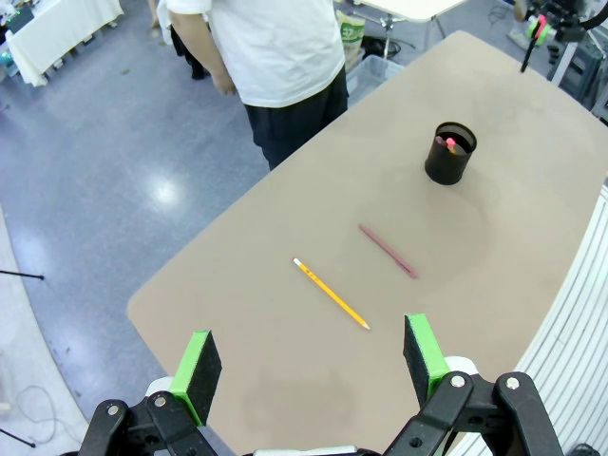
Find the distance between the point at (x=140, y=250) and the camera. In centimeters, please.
172.2 centimeters
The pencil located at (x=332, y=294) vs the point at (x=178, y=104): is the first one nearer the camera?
yes
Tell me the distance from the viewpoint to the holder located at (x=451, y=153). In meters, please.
0.570 meters
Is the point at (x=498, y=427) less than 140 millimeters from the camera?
yes
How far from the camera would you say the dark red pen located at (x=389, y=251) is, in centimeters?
60.7 centimeters
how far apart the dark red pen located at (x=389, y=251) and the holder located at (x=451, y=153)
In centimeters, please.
21.1 centimeters
